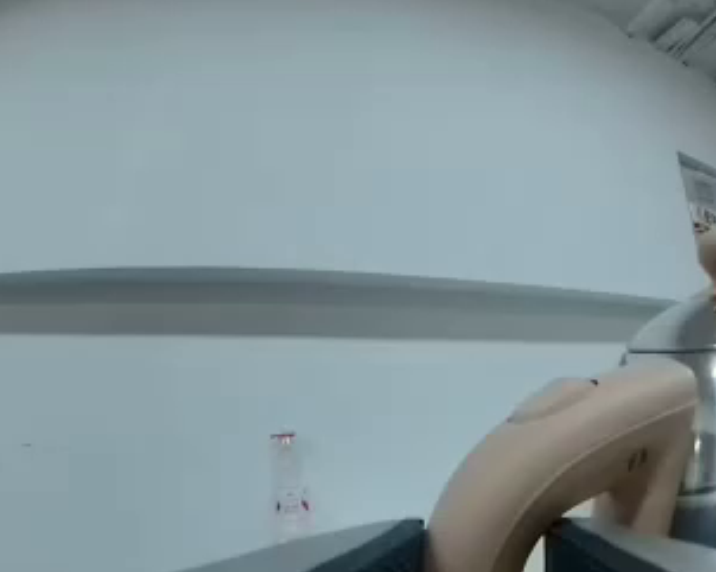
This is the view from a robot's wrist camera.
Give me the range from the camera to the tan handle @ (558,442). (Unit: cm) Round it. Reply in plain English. Relative to the camera, the tan handle @ (558,442) sits at a depth of 8 centimeters.
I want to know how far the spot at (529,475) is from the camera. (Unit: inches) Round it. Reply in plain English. The depth of the spot at (529,475) is 3 inches.
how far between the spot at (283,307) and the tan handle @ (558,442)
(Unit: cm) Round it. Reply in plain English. Straight-line distance, the spot at (283,307) to the tan handle @ (558,442): 103 centimeters.
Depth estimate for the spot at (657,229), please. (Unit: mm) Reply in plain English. Relative to the camera, the spot at (657,229) sits at a depth of 1031 millimeters.
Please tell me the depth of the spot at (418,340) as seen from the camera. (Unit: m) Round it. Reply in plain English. Along the camera's viewing axis, the spot at (418,340) is 1.05 meters out.
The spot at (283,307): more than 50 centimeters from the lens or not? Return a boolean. true
